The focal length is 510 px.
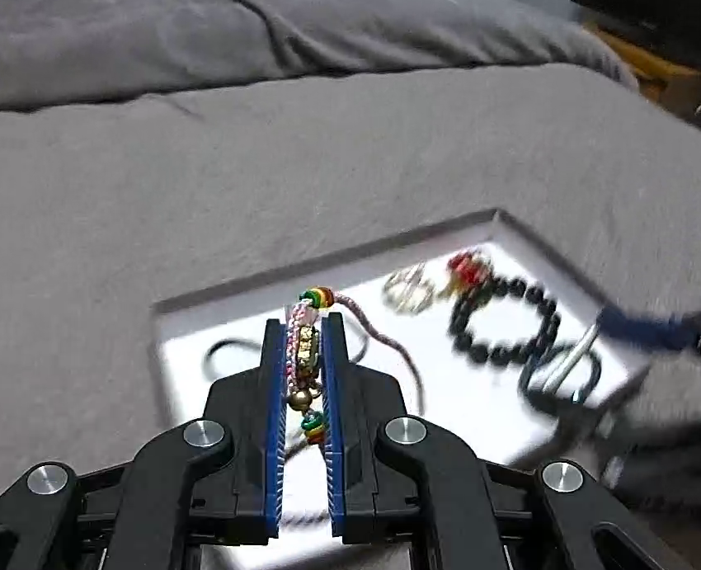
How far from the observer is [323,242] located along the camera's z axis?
0.427m

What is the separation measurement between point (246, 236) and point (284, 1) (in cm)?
47.4

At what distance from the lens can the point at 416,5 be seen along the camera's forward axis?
76.6cm

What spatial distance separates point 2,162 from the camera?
473mm

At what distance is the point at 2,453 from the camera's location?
0.801ft

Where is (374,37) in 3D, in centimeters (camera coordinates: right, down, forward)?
(4.4, -38.5, 73.1)

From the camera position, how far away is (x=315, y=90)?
672 millimetres

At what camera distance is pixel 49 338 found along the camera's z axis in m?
0.316

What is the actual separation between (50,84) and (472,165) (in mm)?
571

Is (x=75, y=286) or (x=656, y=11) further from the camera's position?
(x=656, y=11)

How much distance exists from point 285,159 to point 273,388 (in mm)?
460

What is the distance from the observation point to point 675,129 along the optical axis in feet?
2.315

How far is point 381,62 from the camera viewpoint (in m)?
0.741

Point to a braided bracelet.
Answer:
(307, 354)

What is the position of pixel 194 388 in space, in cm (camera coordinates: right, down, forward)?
(-9.7, 6.8, 30.8)

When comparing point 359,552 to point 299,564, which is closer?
point 299,564

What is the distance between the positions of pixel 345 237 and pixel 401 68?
0.454m

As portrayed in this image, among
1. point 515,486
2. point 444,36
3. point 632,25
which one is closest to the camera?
point 515,486
